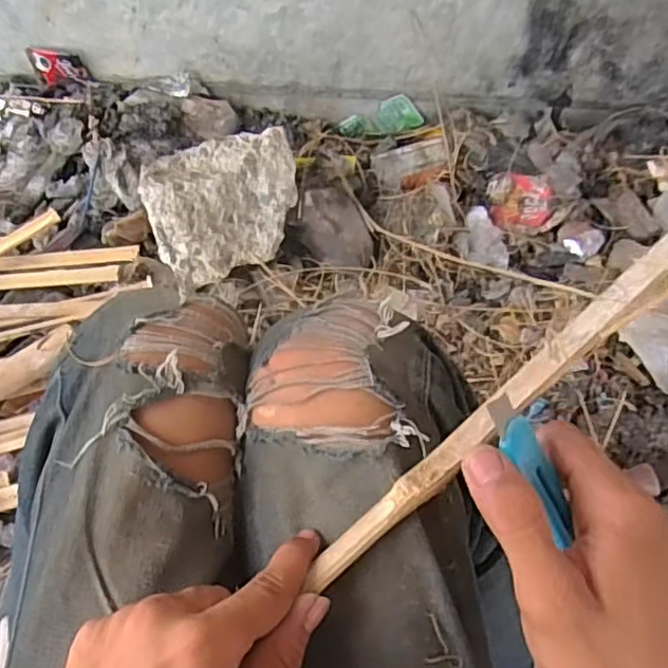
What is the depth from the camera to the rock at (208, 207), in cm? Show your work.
Edge pixels: (147, 219), (296, 171)
Physical size parallel to the image plane ~ 22.3 cm
Size in pixels = sqrt((296 - 147)**2 + (219 - 171)**2) = 157 px
Focal length ~ 640 px
Distance = focal length * physical size / size in pixels = 640 * 22.3 / 157 = 90.9 cm
